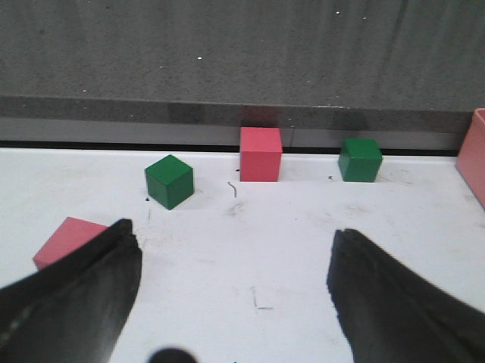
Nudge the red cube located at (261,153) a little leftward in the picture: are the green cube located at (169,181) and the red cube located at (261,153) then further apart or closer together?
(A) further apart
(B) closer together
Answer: B
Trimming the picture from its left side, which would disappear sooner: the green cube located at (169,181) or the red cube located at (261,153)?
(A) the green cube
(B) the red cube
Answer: A
